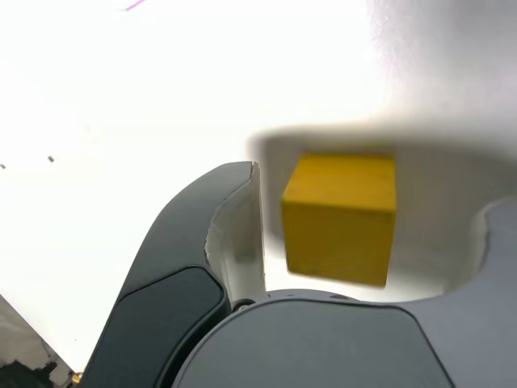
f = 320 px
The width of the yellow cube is 4.1 cm.
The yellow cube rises 3.8 cm from the work surface.
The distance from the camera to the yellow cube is 11.6 cm.
